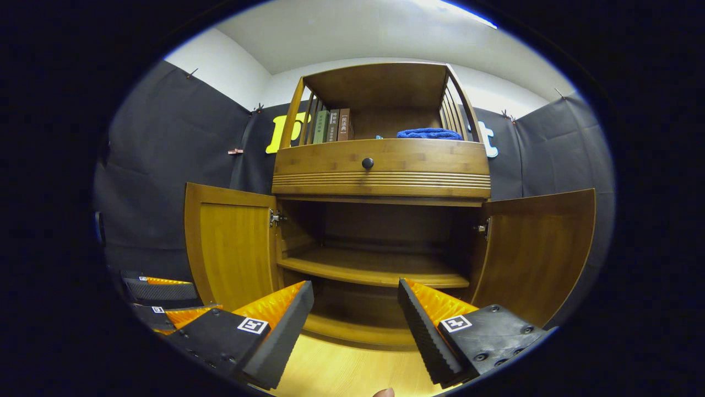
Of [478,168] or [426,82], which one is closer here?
[478,168]

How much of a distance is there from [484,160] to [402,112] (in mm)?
612

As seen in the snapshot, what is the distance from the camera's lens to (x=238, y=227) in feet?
1.043

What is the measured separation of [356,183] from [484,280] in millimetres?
380

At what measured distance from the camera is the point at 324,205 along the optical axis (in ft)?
2.601

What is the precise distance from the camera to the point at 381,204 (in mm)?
765

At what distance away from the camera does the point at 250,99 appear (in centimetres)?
95.8

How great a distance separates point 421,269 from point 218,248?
0.528 meters

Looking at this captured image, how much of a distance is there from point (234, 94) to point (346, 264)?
53.84 inches

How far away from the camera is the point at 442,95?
582 mm

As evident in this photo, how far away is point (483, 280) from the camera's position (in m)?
0.271

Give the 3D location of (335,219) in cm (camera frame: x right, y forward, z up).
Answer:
(-8.2, 79.8, -8.4)

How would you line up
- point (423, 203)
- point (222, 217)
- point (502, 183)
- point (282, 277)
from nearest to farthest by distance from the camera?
1. point (222, 217)
2. point (423, 203)
3. point (282, 277)
4. point (502, 183)

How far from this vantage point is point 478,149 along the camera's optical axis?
0.314 meters

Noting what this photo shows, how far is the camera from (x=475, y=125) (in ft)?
1.092

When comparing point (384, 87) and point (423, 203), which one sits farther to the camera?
point (384, 87)

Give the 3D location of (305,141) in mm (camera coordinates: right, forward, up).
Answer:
(-191, 649, 278)

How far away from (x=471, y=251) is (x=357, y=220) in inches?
19.78

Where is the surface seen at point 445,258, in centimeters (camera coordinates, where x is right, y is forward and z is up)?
(35.4, 58.3, -24.1)

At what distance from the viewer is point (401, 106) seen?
0.732 meters

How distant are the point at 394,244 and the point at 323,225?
33.1 cm

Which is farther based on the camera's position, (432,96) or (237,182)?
(237,182)

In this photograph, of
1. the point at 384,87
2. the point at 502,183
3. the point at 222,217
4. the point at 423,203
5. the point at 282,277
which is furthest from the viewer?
the point at 502,183
